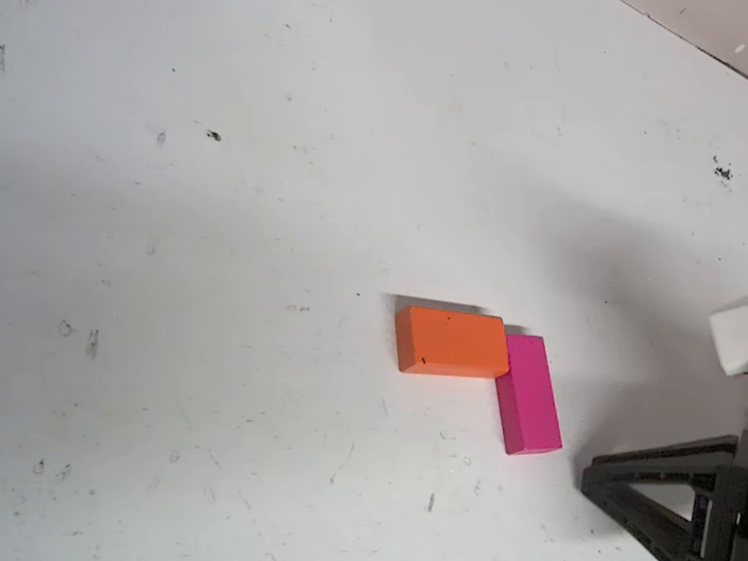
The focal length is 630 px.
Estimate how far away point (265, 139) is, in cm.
31.4
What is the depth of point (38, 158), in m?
0.251
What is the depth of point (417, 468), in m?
0.303
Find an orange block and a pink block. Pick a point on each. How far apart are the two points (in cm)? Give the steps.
Orange block: at (447, 341), depth ≈ 31.8 cm
Pink block: at (528, 400), depth ≈ 33.8 cm
Difference in the image plane ≈ 5.2 cm
Depth difference = 33.8 - 31.8 = 2.0 cm
Total distance = √(difference in the image plane² + depth difference²) = √(5.2² + 2.0²) = 5.6 cm
